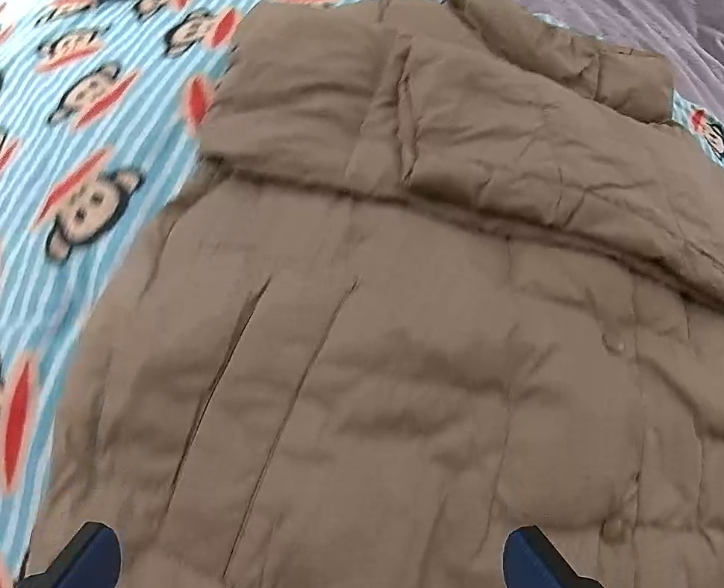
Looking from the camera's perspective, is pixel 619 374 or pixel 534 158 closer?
pixel 619 374

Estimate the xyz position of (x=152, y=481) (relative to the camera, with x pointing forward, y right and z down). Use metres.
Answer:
(0.176, -0.092, 0.080)

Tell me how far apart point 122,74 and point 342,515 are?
14.59 inches

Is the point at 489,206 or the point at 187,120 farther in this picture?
the point at 187,120

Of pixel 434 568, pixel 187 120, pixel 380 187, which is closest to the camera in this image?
pixel 434 568

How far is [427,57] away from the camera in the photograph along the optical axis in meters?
0.292

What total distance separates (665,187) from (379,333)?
25.6 cm

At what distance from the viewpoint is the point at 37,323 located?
0.231m

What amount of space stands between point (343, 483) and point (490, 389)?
83 millimetres

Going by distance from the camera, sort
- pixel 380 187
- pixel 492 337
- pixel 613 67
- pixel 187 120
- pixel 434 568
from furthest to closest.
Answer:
pixel 613 67, pixel 187 120, pixel 380 187, pixel 492 337, pixel 434 568

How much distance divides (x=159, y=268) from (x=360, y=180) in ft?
0.389

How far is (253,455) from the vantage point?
18.7cm

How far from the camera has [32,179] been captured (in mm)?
274

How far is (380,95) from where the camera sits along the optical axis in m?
0.288

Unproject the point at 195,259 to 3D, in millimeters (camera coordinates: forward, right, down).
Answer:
(228, -85, -20)

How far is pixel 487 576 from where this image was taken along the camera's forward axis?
0.569 ft

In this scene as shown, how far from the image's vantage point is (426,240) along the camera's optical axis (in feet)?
0.814

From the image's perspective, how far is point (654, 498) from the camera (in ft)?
0.667

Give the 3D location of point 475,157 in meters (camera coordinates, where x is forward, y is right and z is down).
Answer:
(0.265, 0.068, -0.084)

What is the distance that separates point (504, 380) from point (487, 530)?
0.072 metres

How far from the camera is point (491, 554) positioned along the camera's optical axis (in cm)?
17.8

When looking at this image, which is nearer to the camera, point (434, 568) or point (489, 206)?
point (434, 568)

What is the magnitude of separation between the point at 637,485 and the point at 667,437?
0.039 metres
